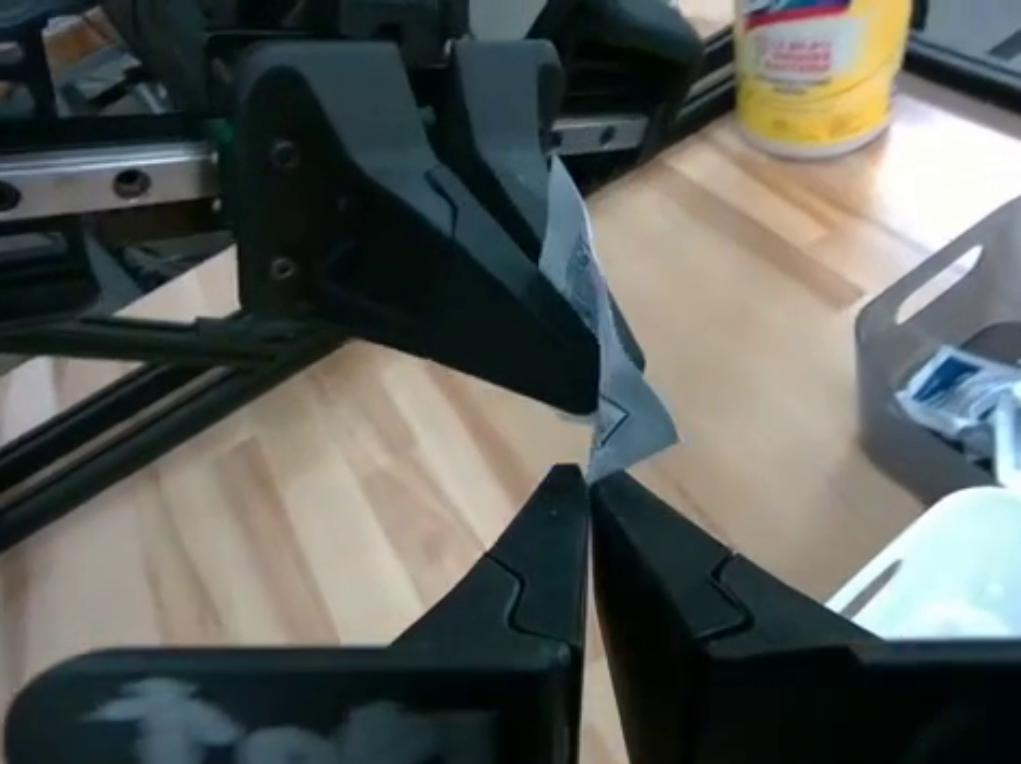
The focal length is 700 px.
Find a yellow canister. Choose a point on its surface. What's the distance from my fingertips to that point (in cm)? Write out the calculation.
Where the fingertips would meet: pixel (603, 503), depth ≈ 10.9 cm
Yellow canister: pixel (819, 46), depth ≈ 42.1 cm
Forward = object depth - fingertip depth = 42.1 - 10.9 = 31.2 cm
Right of the fingertips ≈ 16.2 cm
Down from the fingertips ≈ -22.3 cm
Straight-line distance = √(forward² + right² + down²) = √(31.2² + 16.2² + (-22.3)²) = 41.6 cm
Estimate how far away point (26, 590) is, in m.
0.422
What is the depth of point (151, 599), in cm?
39.7
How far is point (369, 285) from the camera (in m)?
0.135
